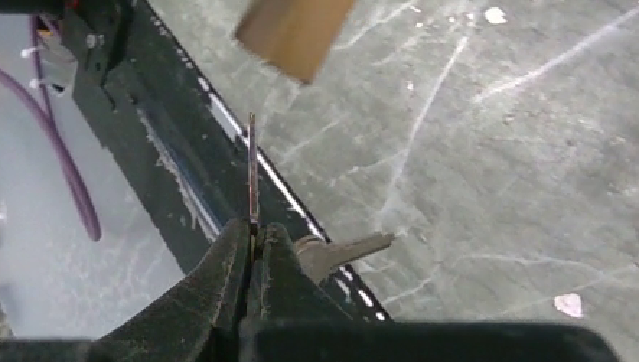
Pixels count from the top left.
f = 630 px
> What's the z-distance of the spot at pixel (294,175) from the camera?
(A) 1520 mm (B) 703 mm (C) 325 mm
C
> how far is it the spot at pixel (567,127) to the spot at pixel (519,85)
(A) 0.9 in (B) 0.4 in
A
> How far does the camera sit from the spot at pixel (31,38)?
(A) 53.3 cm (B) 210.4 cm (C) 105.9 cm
A
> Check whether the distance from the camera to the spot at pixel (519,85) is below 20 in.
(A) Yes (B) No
A
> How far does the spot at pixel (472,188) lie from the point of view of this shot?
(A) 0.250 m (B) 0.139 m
A
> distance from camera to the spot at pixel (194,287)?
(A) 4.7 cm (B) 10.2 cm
B
